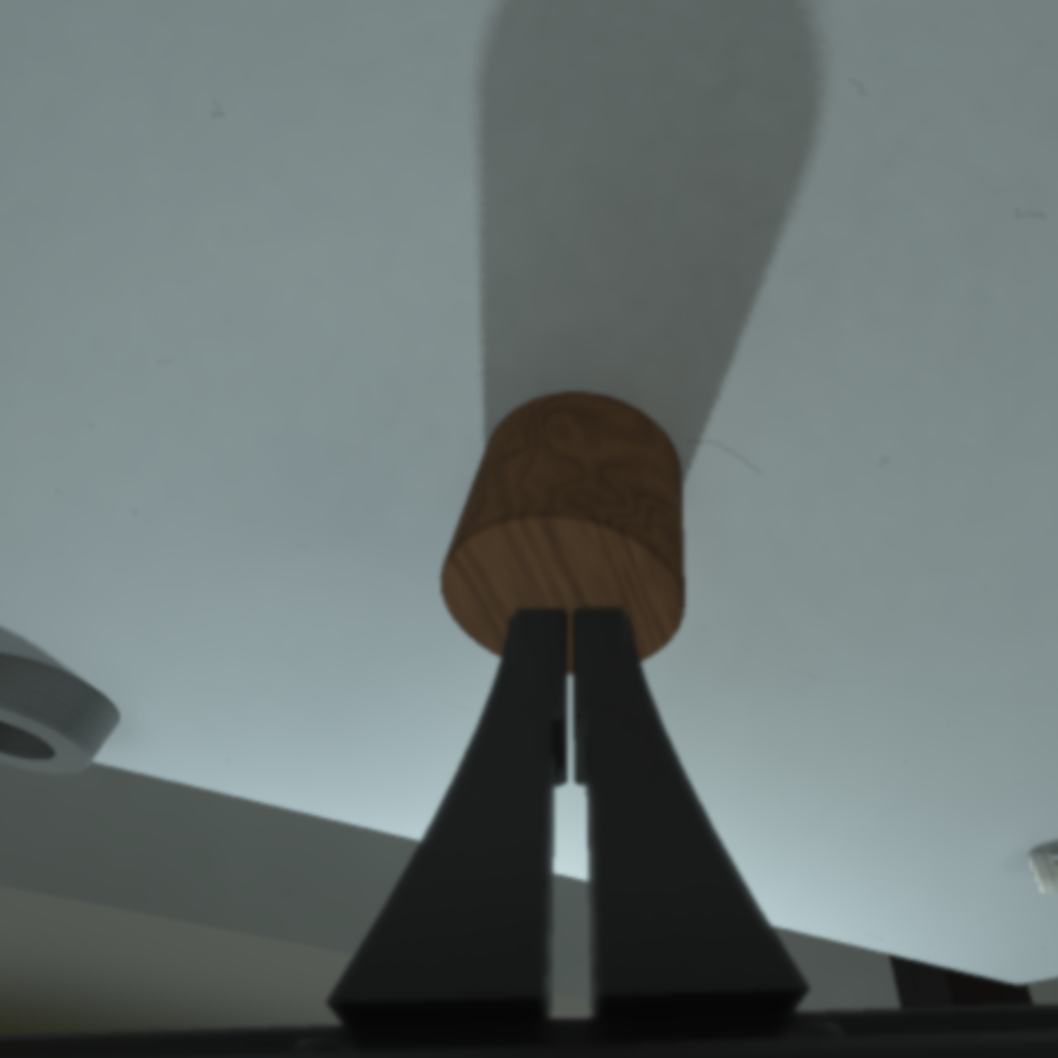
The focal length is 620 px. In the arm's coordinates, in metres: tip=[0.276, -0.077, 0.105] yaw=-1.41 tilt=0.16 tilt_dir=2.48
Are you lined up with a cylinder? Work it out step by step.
Cylinder: at (571, 521)
Spot straight below the gripper: (579, 576)
Error right in the image ≈ -0.002 m
Error up in the image ≈ 0.012 m
Image right, in the arm's axes = (cos(yaw), sin(yaw)) = (cos(-1.41), sin(-1.41)) = (0.160, -0.987)
Image up, in the arm's axes = (-sin(yaw), cos(yaw)) = (0.987, 0.160)
Move = error right × image right + error up × image up = -0.002 × (0.160, -0.987) + 0.012 × (0.987, 0.160) = (0.012, 0.004) m
Target = tip + move = (0.276, -0.077) + (0.012, 0.004) = (0.288, -0.073) m
Distance to move = √(0.012² + 0.004²) = 0.013 m
Lined up (within 0.02 m)? 0.013 < 0.02, so yes
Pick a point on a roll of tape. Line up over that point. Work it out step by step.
Roll of tape: at (27, 705)
Spot straight below the gripper: (579, 576)
Error right in the image ≈ -0.194 m
Error up in the image ≈ -0.113 m
Image right, in the arm's axes = (cos(yaw), sin(yaw)) = (cos(-1.41), sin(-1.41)) = (0.160, -0.987)
Image up, in the arm's axes = (-sin(yaw), cos(yaw)) = (0.987, 0.160)
Move = error right × image right + error up × image up = -0.194 × (0.160, -0.987) + (-0.113) × (0.987, 0.160) = (-0.143, 0.173) m
Target = tip + move = (0.276, -0.077) + (-0.143, 0.173) = (0.133, 0.096) m
Distance to move = √((-0.143)² + 0.173²) = 0.224 m
Already lined up (within 0.02 m)? 0.224 ≥ 0.02, so no
